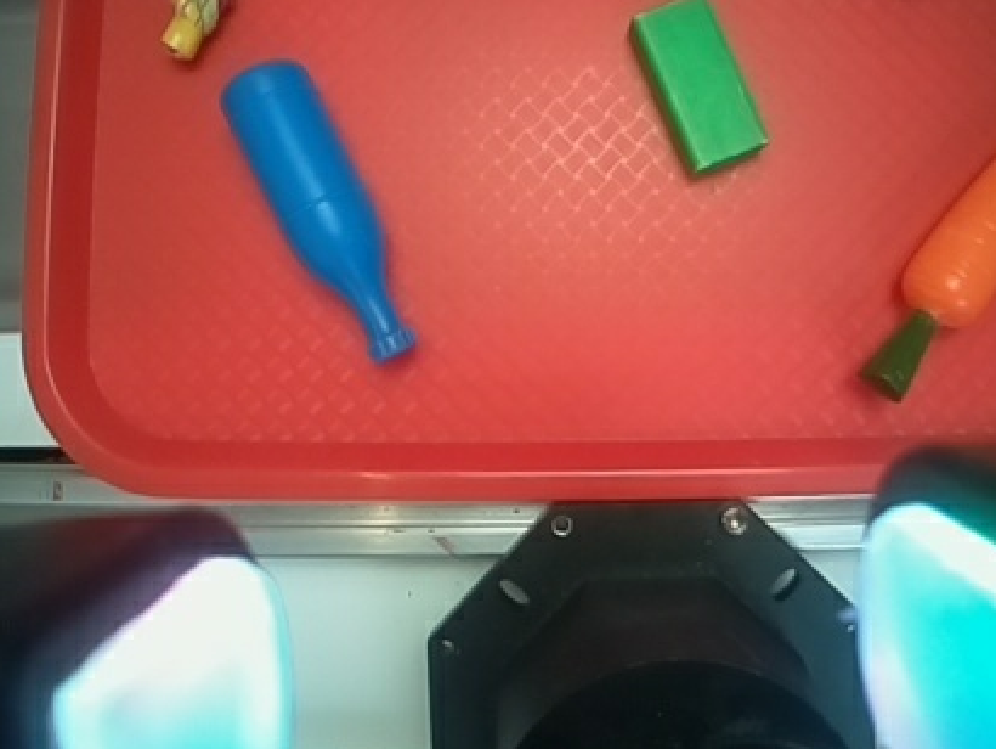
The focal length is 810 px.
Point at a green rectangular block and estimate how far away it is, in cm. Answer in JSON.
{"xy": [695, 86], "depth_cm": 28.5}
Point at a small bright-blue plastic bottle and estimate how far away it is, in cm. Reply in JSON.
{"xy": [319, 198], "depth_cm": 26.5}
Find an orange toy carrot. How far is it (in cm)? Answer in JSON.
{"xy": [970, 244], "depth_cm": 28.2}
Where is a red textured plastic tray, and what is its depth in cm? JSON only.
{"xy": [574, 443], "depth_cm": 29.0}
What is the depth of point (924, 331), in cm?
28.2
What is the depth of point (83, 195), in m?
0.29
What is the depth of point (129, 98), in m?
0.30
